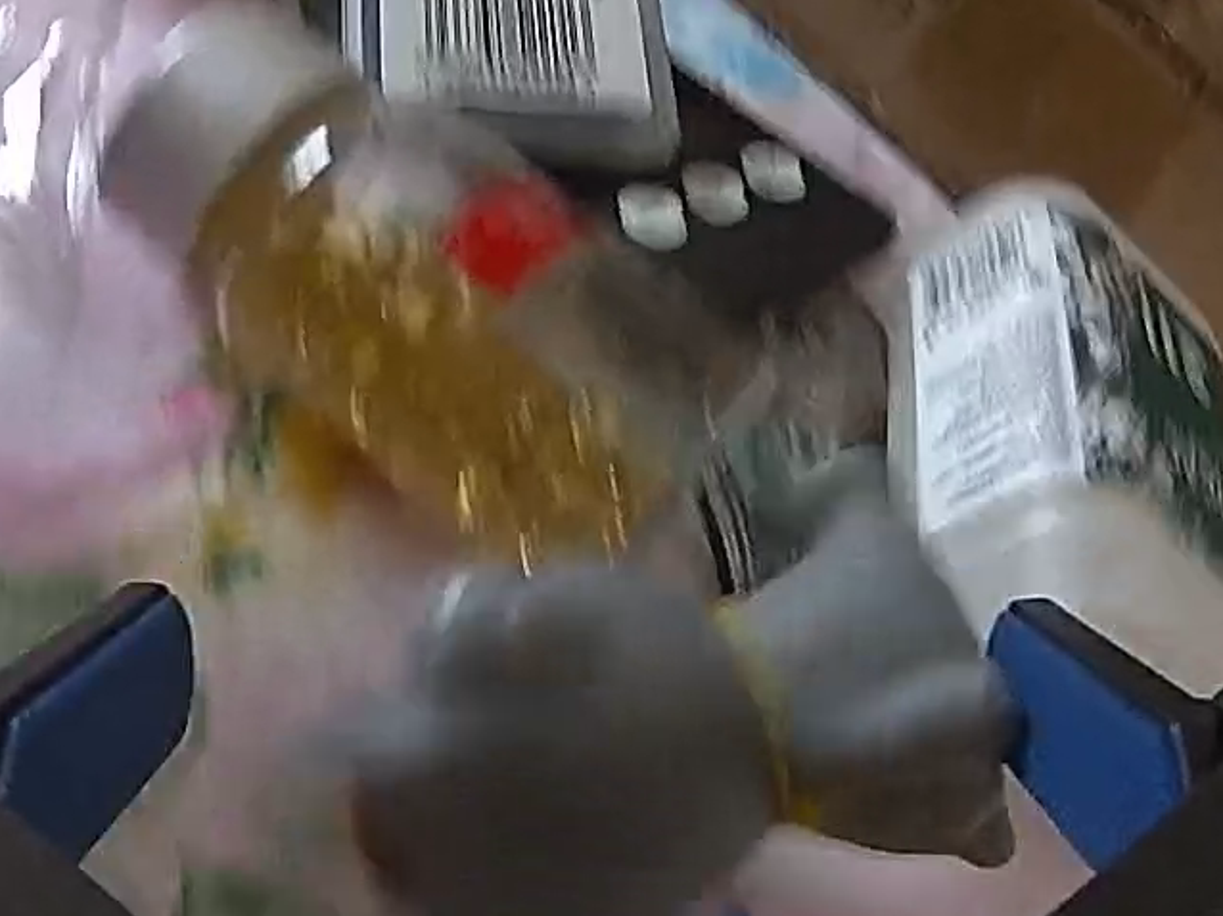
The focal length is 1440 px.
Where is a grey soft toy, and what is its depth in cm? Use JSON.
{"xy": [593, 746], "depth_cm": 11.8}
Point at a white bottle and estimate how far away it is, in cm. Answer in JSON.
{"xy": [1072, 460], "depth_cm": 18.4}
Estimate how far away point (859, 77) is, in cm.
29.7
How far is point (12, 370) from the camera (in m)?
0.17
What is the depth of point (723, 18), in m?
0.30
